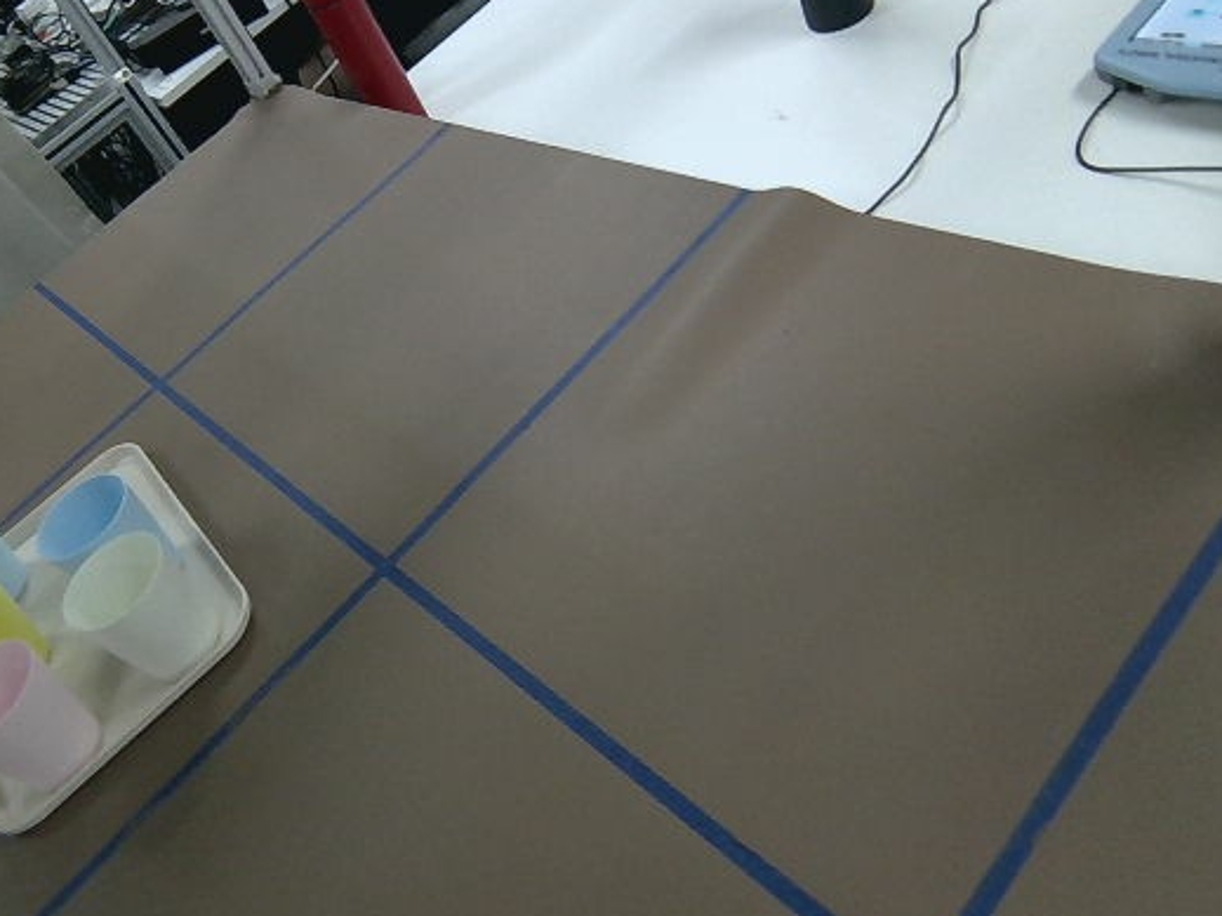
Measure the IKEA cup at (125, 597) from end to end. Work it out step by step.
True size ≈ 10.0 cm
Endpoints: (89, 556), (187, 668)
Size in the image = √((187 - 89)² + (668 - 556)²) = 149 px
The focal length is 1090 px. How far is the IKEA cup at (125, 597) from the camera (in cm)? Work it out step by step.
Depth = focal length × true size / size in the image = 1090 × 10.0 / 149 = 73.2 cm
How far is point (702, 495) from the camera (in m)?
0.652
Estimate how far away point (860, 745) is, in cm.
50.9
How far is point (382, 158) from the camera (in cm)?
114.6
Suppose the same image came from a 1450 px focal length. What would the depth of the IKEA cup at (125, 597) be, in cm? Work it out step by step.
Depth = focal length × true size / size in the image = 1450 × 10.0 / 149 = 97.3 cm
